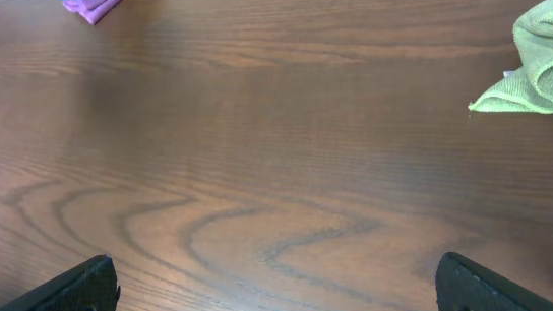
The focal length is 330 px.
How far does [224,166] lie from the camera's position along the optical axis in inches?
14.61

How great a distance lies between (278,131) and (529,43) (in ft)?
0.81

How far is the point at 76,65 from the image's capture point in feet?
1.78

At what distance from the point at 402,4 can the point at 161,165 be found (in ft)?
1.12

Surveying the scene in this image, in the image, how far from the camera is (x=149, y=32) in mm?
516

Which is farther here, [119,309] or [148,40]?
[148,40]

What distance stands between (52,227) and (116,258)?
4.74 inches

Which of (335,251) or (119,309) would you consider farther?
(119,309)

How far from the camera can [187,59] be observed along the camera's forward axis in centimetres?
46.2

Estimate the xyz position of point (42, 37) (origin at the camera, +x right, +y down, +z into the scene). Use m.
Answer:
(-0.449, -0.227, 0.620)

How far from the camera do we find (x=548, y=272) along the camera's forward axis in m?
0.24

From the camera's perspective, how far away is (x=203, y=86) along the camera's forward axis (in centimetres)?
43.1

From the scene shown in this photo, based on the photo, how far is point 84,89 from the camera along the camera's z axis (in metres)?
0.51

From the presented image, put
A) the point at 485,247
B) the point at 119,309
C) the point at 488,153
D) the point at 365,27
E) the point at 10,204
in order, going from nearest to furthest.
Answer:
1. the point at 485,247
2. the point at 488,153
3. the point at 119,309
4. the point at 365,27
5. the point at 10,204

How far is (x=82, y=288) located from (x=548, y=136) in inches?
13.62

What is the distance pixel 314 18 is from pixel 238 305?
0.34m

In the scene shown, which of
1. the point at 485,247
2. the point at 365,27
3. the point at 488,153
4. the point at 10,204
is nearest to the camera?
the point at 485,247

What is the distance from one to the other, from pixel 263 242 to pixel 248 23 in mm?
297

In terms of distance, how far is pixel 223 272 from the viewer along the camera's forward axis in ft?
1.05

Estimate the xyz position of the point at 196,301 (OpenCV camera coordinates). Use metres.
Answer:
(-0.078, 0.142, 0.318)

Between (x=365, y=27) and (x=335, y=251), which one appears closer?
(x=335, y=251)

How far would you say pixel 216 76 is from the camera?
1.414 feet

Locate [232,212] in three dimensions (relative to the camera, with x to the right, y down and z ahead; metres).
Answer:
(-0.046, 0.060, 0.344)
